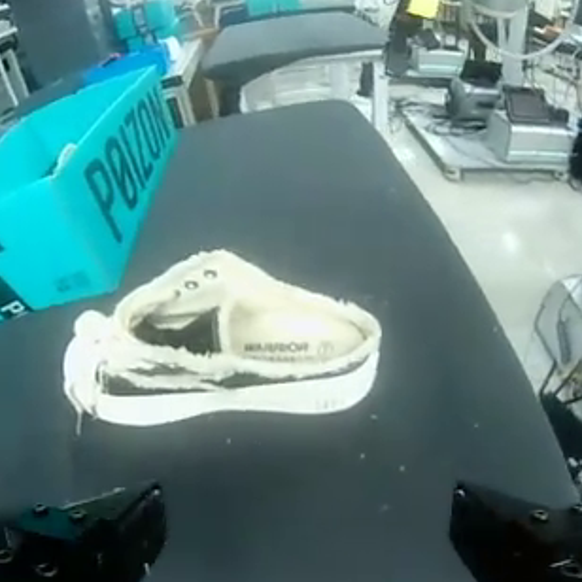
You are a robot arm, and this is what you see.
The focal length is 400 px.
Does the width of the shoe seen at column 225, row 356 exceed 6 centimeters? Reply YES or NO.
YES

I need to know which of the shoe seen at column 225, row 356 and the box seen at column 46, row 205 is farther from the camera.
The box

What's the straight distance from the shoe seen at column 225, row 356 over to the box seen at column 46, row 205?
Roughly 0.239 meters

